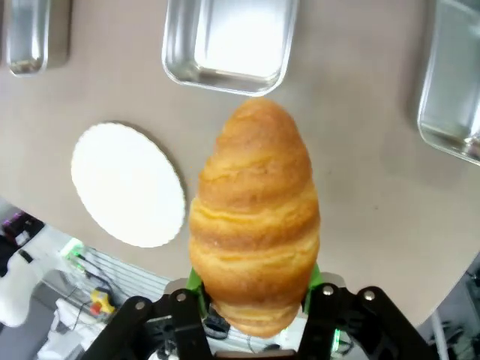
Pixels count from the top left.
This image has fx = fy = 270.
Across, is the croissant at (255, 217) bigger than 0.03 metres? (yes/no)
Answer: Yes
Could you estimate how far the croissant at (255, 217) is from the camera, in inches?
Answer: 3.7
